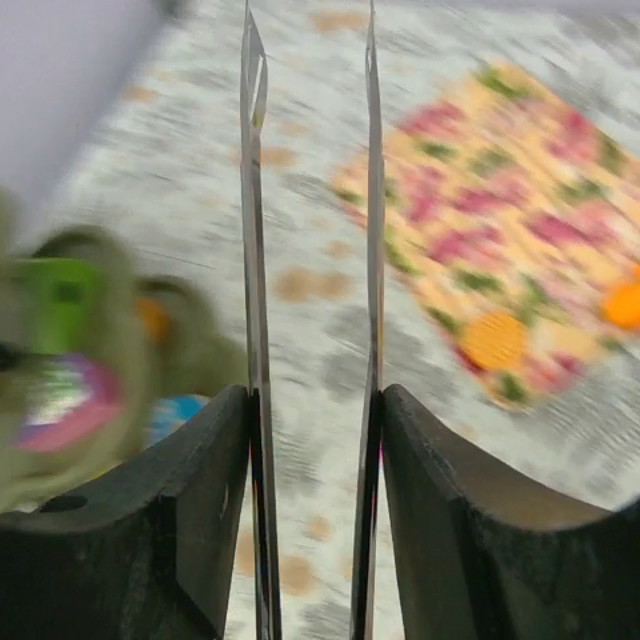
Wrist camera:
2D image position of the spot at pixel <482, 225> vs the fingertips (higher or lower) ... higher
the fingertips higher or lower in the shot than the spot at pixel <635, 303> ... lower
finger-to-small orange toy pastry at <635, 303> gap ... 14.3 in
